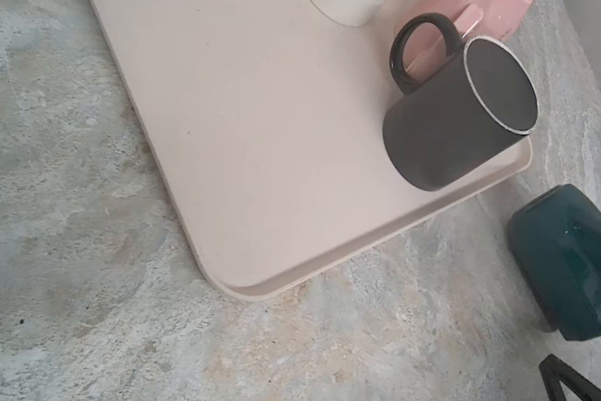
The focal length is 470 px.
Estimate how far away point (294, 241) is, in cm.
32.1
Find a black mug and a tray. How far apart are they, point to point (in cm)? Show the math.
Black mug: at (460, 116), depth ≈ 33.7 cm
Tray: at (263, 90), depth ≈ 34.8 cm
Gap across the image ≈ 14.4 cm
Depth gap = 34.8 - 33.7 = 1.1 cm
Straight-line distance = √(gap across the image² + depth gap²) = √(14.4² + 1.1²) = 14.4 cm
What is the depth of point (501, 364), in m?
0.387
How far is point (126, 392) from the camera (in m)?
0.242
